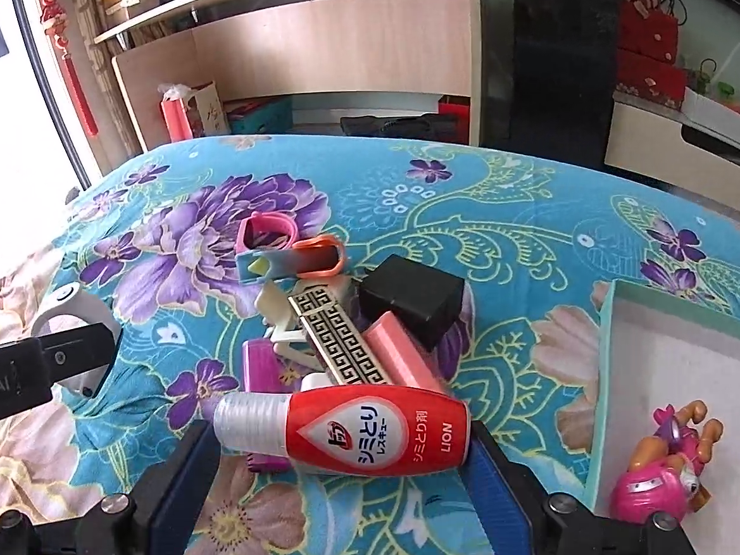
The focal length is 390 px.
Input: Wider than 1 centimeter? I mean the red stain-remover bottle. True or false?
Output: true
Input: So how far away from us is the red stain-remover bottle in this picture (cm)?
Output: 10.2
